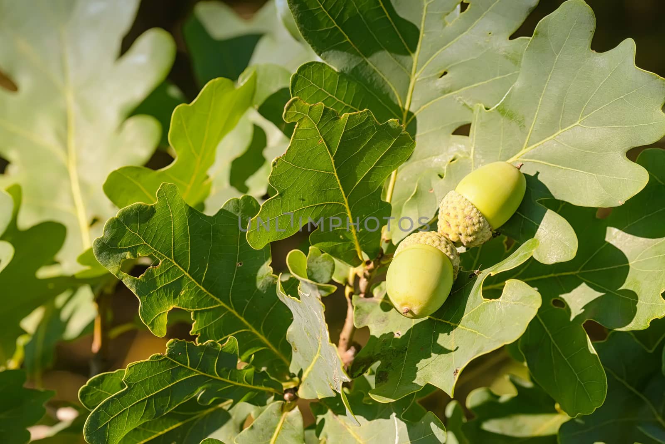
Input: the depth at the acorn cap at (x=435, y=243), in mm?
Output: Approx. 228 mm.
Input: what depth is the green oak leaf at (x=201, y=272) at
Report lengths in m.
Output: Approx. 0.246 m.
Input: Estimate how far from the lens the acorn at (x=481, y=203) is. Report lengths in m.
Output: Approx. 0.229 m.
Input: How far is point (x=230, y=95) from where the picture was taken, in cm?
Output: Approx. 27.2 cm.
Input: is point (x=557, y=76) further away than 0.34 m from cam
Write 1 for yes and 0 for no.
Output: 0
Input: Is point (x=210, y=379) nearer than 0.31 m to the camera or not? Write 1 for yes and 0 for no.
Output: 1
